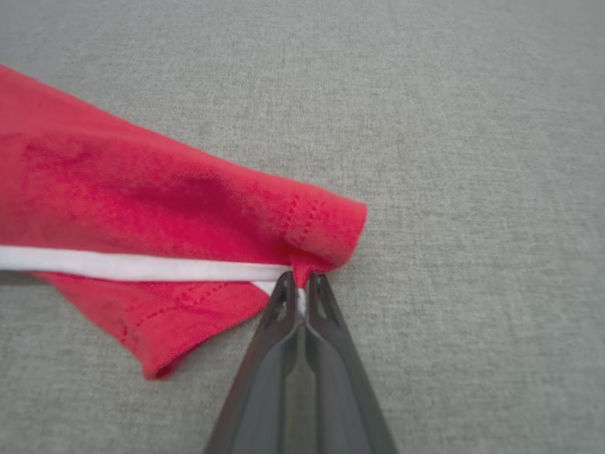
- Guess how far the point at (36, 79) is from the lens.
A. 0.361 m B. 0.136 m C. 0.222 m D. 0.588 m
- B. 0.136 m
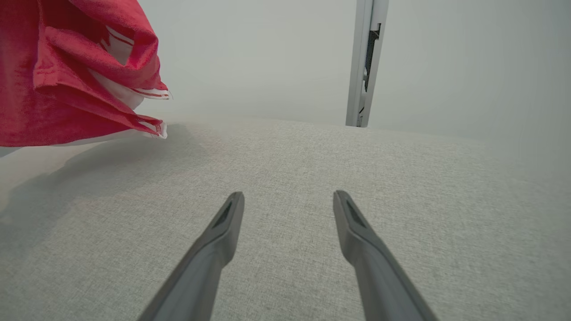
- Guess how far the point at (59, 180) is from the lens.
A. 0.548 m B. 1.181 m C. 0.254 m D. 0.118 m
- C. 0.254 m
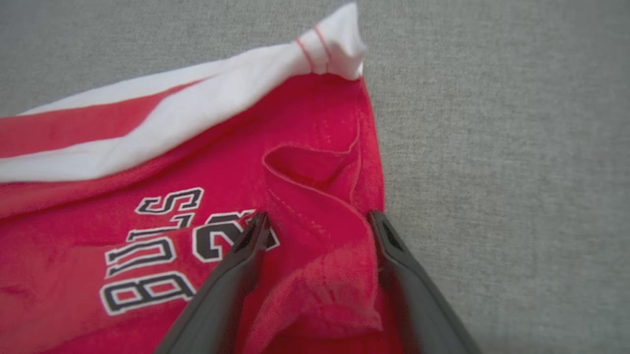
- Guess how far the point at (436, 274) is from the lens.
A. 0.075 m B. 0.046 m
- A. 0.075 m
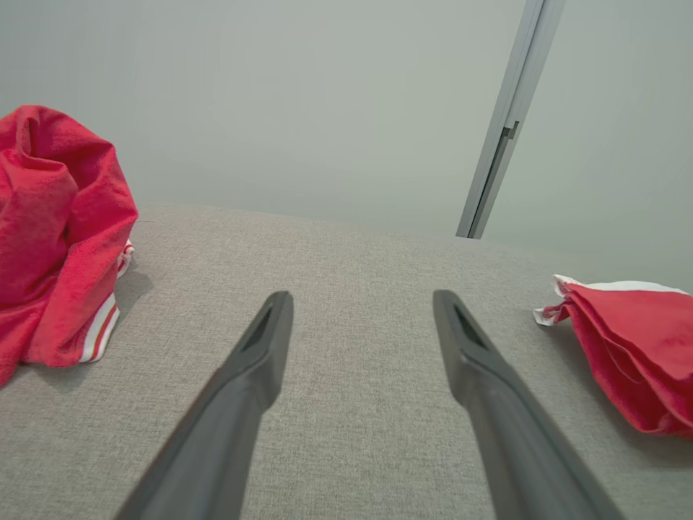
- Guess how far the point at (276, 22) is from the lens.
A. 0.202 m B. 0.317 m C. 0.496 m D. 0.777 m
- C. 0.496 m
